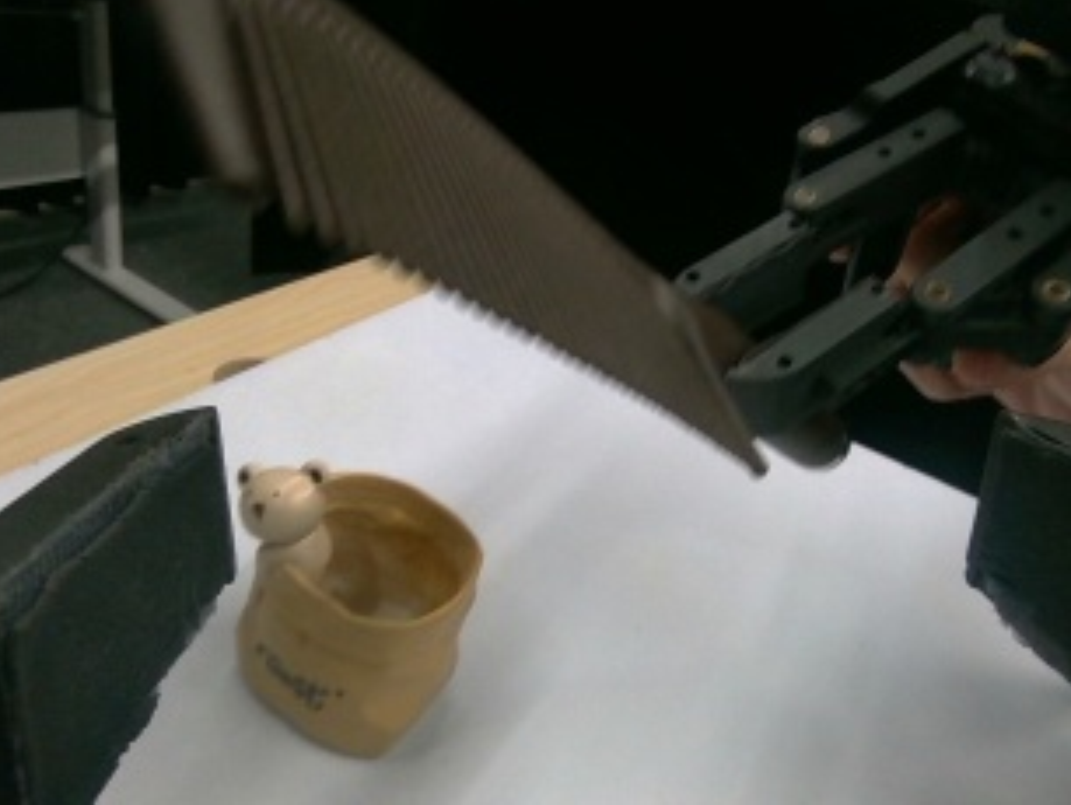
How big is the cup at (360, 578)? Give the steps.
Physical size ~ 10.3 cm
Opposite edges: (360, 474), (360, 757)
Size in pixels = 757 - 474 = 283 px
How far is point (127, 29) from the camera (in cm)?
184.0
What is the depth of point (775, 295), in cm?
18.3
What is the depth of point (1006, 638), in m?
0.421
